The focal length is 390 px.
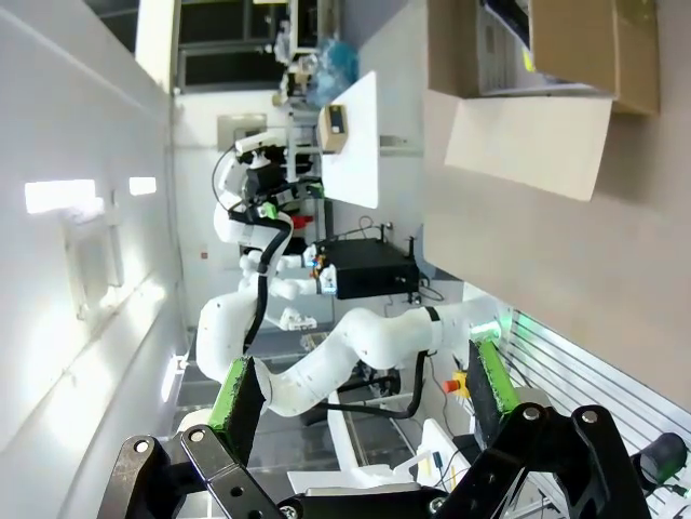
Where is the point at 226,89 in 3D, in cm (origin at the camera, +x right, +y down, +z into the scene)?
(-163.7, -243.3, 483.0)

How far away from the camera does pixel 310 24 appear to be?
4411mm

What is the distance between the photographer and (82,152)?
235.7cm

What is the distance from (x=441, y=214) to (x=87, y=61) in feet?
9.75

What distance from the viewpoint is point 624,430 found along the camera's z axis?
0.56 metres

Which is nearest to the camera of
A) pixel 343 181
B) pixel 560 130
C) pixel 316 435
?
pixel 560 130

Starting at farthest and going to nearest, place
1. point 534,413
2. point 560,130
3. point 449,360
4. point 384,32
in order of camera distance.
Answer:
1. point 384,32
2. point 449,360
3. point 560,130
4. point 534,413

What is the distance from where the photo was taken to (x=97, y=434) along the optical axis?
7.204 ft

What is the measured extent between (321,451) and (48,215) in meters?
3.03

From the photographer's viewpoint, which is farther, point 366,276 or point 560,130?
point 366,276

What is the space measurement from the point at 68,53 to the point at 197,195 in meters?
3.20

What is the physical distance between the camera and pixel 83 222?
7.805ft

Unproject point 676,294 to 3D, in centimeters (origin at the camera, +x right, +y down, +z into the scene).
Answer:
(40.6, 3.3, 35.9)

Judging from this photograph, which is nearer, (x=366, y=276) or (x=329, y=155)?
(x=329, y=155)

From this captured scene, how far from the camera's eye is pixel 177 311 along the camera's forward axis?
4.82 metres

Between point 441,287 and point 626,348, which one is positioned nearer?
point 626,348

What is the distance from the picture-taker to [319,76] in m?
3.82

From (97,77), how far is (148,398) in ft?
9.66

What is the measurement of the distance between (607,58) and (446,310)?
72.4 centimetres

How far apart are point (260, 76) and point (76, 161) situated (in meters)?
3.31

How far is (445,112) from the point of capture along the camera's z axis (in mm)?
890

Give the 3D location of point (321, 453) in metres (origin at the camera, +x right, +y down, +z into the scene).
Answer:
(-0.233, 1.753, 3.423)

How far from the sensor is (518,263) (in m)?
0.69
